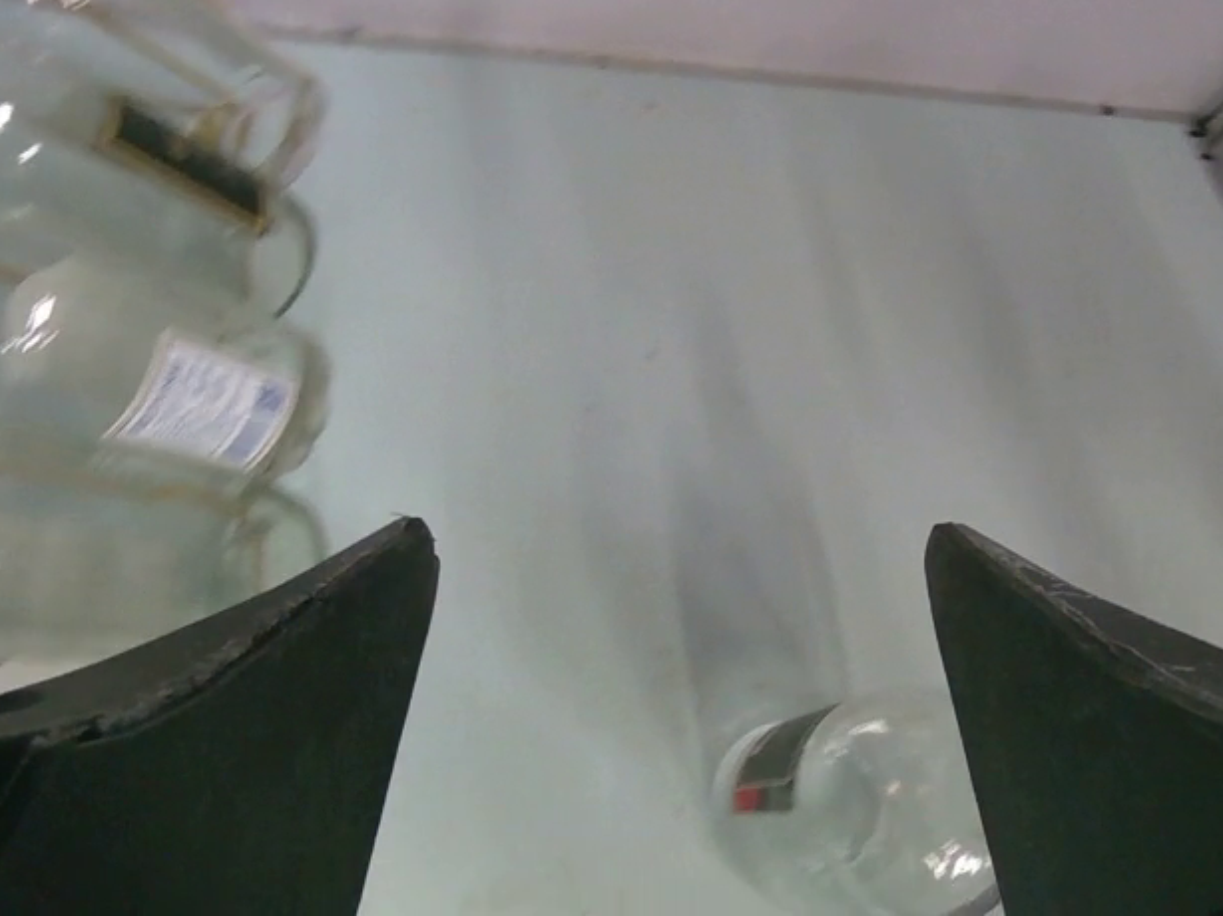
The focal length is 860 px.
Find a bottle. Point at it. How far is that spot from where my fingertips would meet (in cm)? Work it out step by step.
Where the fingertips would meet: at (673, 542), depth: about 14.9 cm
Bottle: at (2, 329), depth: about 31.3 cm
Forward = object depth - fingertip depth = 31.3 - 14.9 = 16.4 cm
Right of the fingertips: about -25.1 cm
Down from the fingertips: about -5.8 cm
Total distance = sqrt(forward^2 + right^2 + down^2) = sqrt(16.4^2 + (-25.1)^2 + (-5.8)^2) = 30.5 cm
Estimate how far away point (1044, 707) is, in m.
0.101
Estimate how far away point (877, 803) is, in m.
0.326
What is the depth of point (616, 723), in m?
0.445
